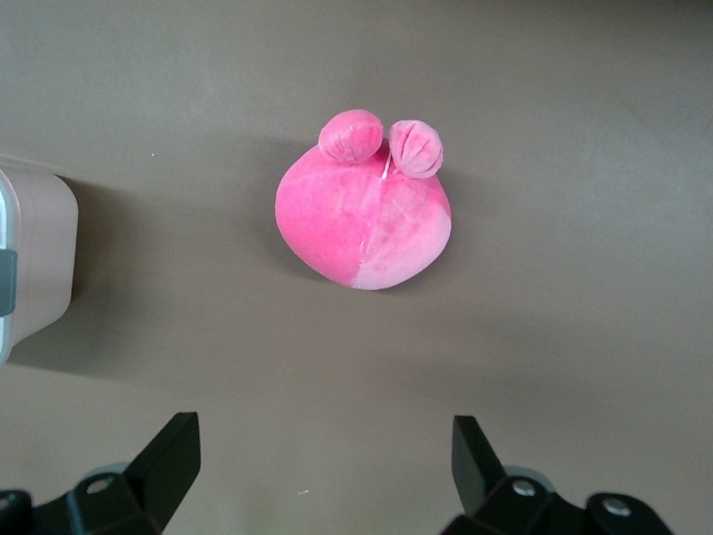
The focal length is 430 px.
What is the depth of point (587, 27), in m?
0.497
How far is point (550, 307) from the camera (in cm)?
55.6
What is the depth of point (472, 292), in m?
0.553
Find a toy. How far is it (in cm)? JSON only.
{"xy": [365, 217], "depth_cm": 39.9}
